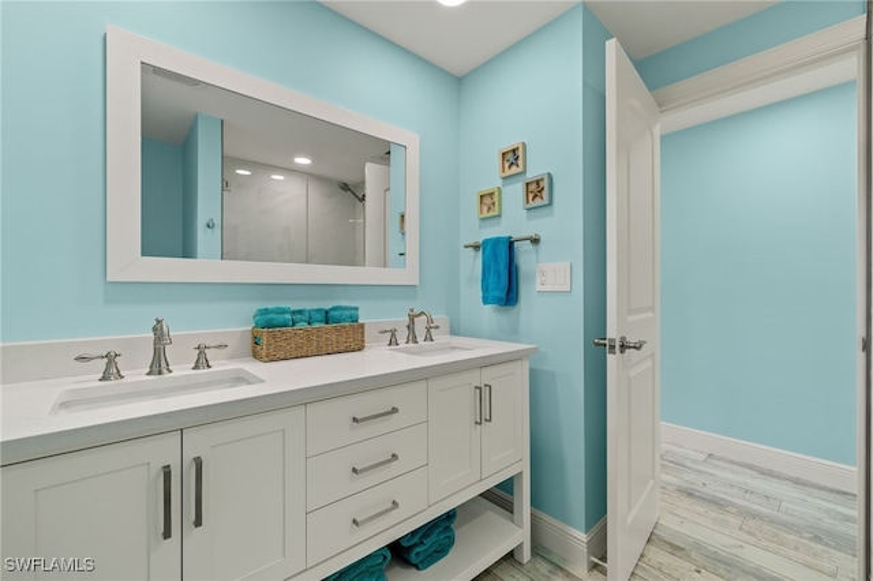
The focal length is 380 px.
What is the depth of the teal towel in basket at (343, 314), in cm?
157.1
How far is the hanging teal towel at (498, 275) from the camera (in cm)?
185.5
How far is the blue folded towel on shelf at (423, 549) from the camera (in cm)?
138.2
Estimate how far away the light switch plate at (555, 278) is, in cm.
171.1
